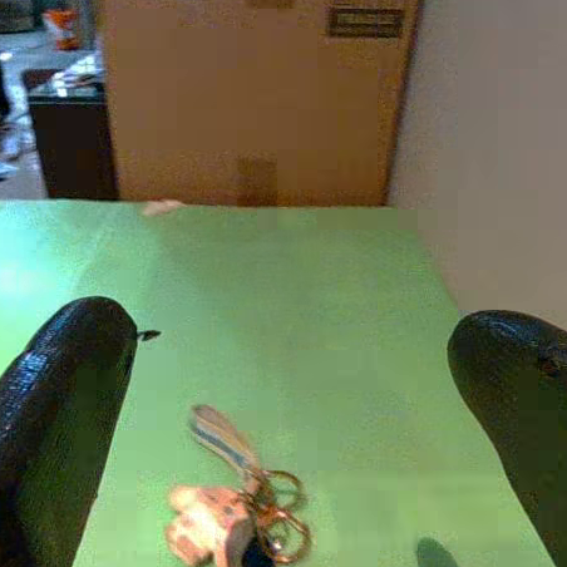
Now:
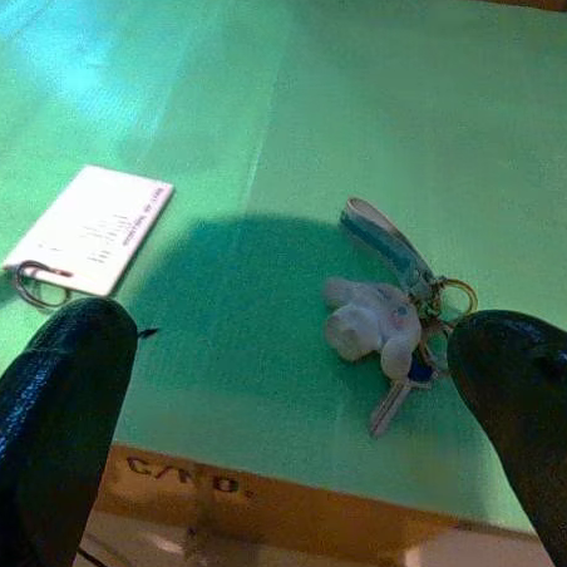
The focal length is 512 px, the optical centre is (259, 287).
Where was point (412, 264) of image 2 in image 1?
[243, 463]
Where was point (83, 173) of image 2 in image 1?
out of view
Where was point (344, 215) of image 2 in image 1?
[191, 423]
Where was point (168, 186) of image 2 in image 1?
hidden
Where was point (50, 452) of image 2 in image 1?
on the gripper
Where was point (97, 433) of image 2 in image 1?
on the gripper
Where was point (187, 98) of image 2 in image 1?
hidden
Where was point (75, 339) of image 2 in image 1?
on the gripper
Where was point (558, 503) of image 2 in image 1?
on the gripper
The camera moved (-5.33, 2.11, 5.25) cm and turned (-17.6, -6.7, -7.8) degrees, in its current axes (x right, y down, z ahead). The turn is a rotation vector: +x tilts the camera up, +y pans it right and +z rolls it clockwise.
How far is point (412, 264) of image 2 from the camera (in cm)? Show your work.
In image 1: (243, 463)
Lens distortion: small
Without the rotation = (243, 463) rotated by (17.6, 6.7, 7.8) degrees = (290, 300)
Disparity in x = 290 - 412 = -122 px
Pixels from centre = 290 - 259 = 31 px
Depth = (focal length * move right - pixels from centre * move ahead) / disparity = (512 * (-5.33) - 31 * 5.25) / (-122) = (-2728.96 - 162.75) / (-122) = -2891.71 / (-122) = 23.7 cm
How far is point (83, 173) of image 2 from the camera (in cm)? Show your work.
In image 1: out of view, so can't triangulate
Estimated depth: about 28.3 cm
